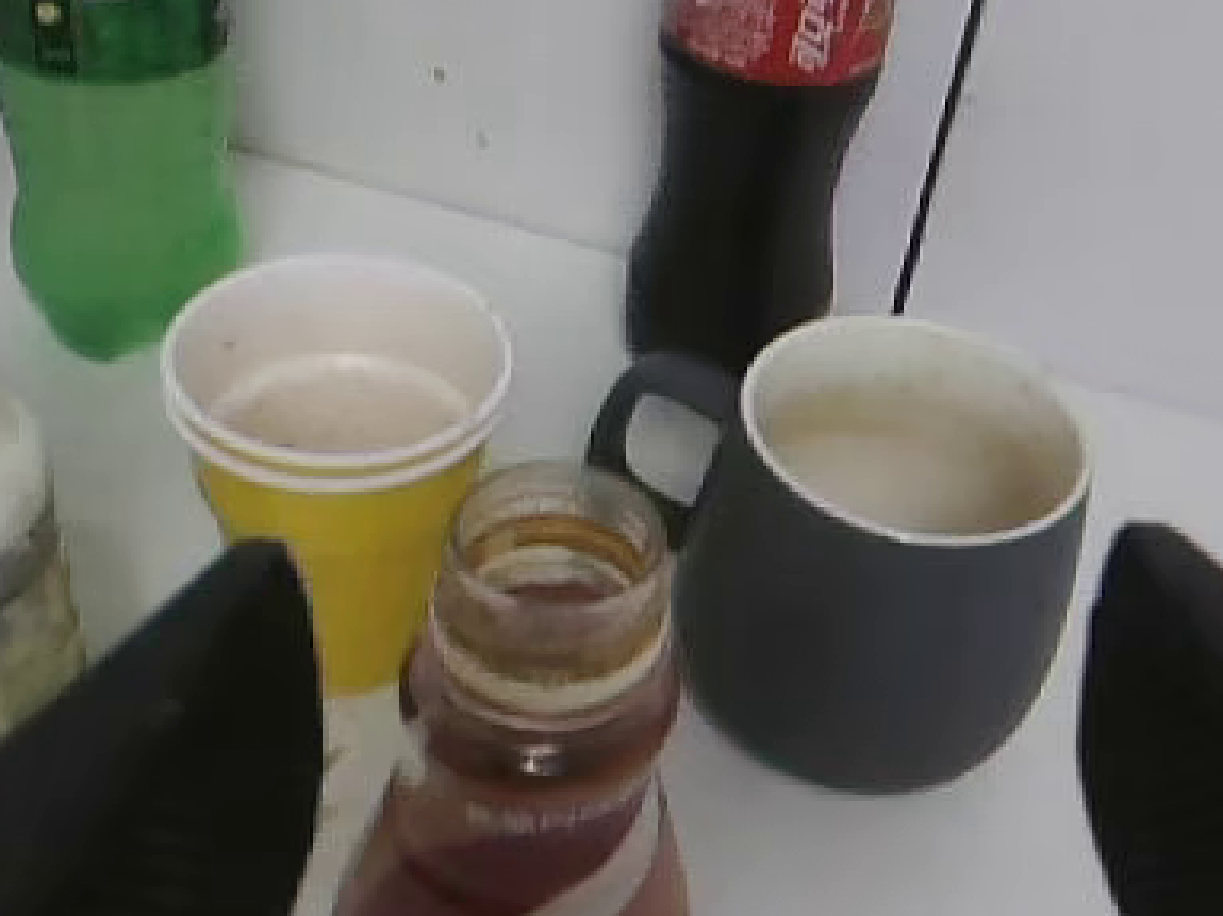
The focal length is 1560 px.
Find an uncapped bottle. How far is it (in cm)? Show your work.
Pixel: (515, 908)
Edges: (378, 810), (668, 810)
Size in pixels = 668 - 378 = 290 px
Real size: about 4.0 cm
Depth = focal length * real size / size in pixels = 1560 * 4.0 / 290 = 21.5 cm
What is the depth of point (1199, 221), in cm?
45.5
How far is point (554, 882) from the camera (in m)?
0.206
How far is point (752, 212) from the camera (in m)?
0.418
